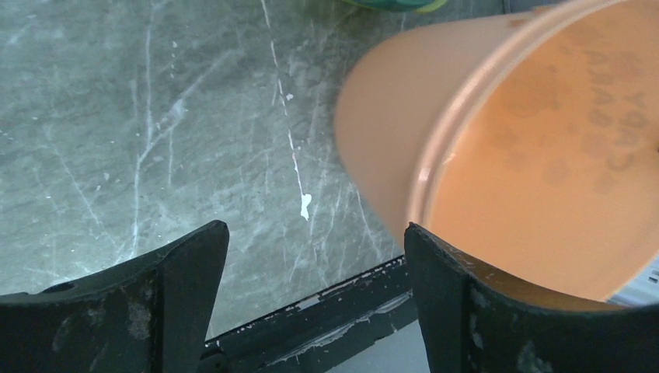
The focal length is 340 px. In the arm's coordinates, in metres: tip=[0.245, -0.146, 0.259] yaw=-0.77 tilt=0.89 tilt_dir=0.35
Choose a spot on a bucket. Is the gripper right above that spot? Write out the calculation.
Bucket: pixel (538, 178)
Going straight down, the gripper lands at: (215, 180)
Offset right in the picture ≈ 0.277 m
Offset up in the picture ≈ 0.011 m
Picture right, in the arm's axes = (cos(yaw), sin(yaw)) = (cos(-0.77), sin(-0.77)) = (0.718, -0.696)
Picture up, in the arm's axes = (-sin(yaw), cos(yaw)) = (0.696, 0.718)
Move = offset right · picture right + offset up · picture up = 0.277 · (0.718, -0.696) + 0.011 · (0.696, 0.718) = (0.207, -0.185) m
New position = tip + move = (0.245, -0.146) + (0.207, -0.185) = (0.452, -0.331) m
Length of the move = √(0.207² + (-0.185)²) = 0.278 m
Lined up (within 0.02 m)? 0.278 ≥ 0.02, so no
